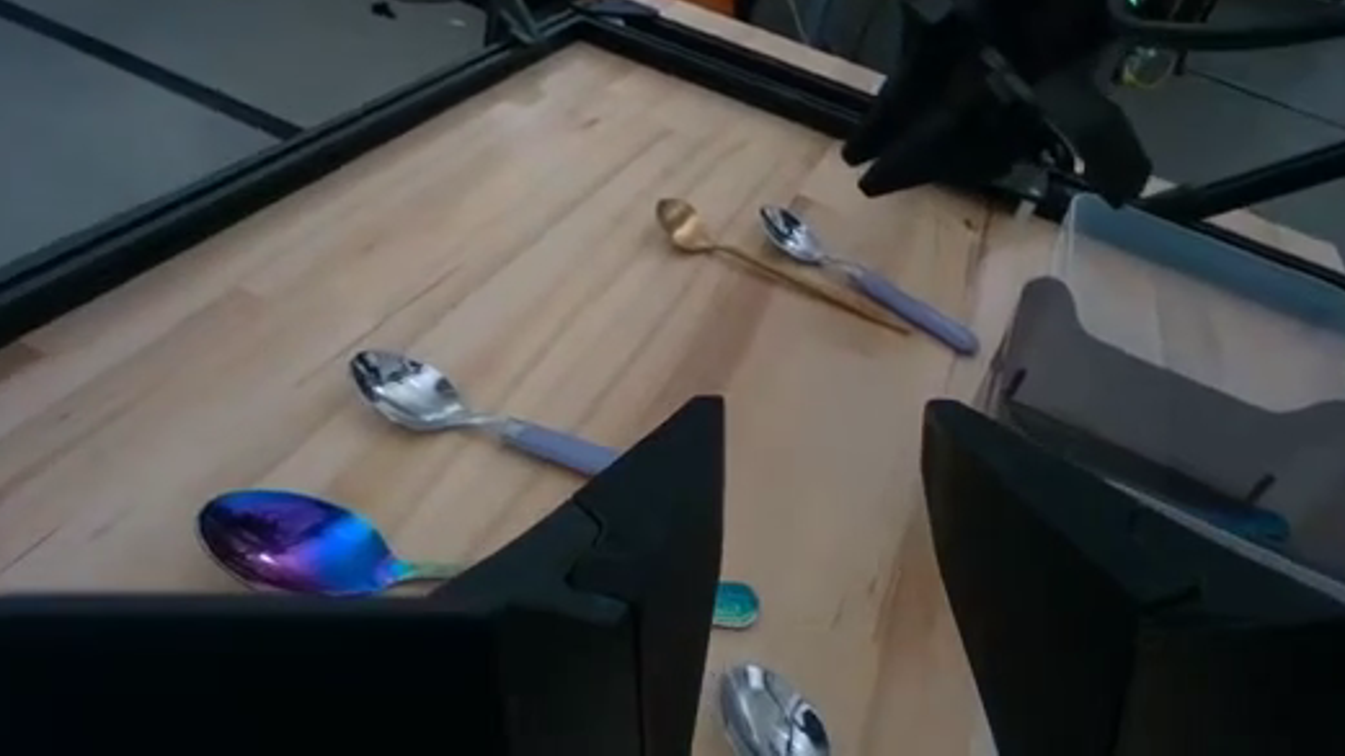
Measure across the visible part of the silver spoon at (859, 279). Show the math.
Physical size ≈ 16.7 cm
Endpoints: (759, 213), (970, 352)
Size in pixels = √((970 − 759)² + (352 − 213)²) = 253 px
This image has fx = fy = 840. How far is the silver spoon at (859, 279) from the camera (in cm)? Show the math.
Depth = focal length × physical size ÷ size in pixels = 840 × 16.7 ÷ 253 = 55.4 cm
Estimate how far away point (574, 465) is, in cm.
37.2
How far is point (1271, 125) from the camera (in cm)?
375.9
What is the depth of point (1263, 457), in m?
0.451
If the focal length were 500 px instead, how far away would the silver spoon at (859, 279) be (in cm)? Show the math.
Depth = focal length × physical size ÷ size in pixels = 500 × 16.7 ÷ 253 = 33.0 cm
